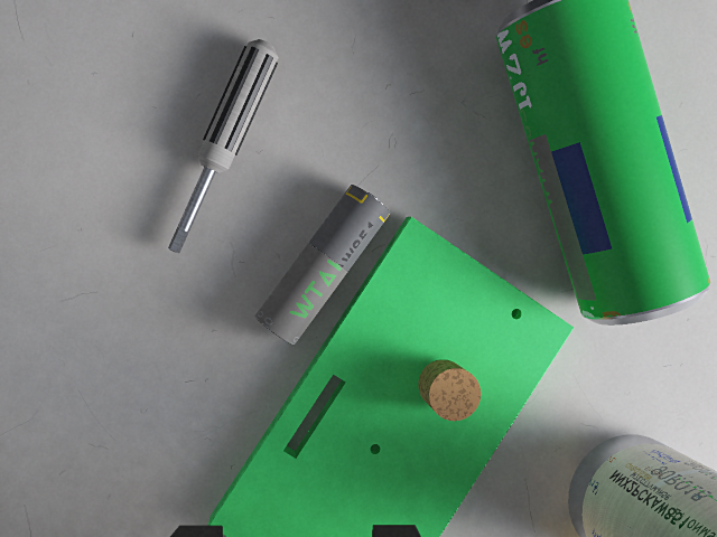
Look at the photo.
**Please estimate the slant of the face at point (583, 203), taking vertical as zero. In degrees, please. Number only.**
37

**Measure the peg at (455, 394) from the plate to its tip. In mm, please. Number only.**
21

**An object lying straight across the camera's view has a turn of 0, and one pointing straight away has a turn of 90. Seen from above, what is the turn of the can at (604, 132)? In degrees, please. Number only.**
72

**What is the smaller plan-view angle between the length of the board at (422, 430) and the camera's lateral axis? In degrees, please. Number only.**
56

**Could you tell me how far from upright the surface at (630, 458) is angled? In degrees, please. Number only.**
0

